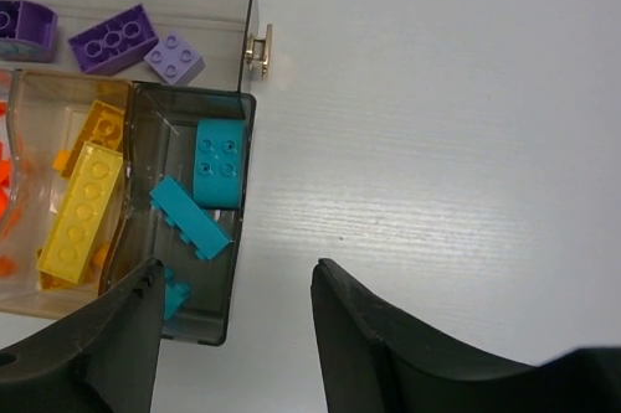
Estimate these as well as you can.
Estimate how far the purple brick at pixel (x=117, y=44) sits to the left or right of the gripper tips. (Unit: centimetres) It comes to 9.0 cm left.
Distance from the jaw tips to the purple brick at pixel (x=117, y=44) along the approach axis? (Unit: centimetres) I'd say 24.4 cm.
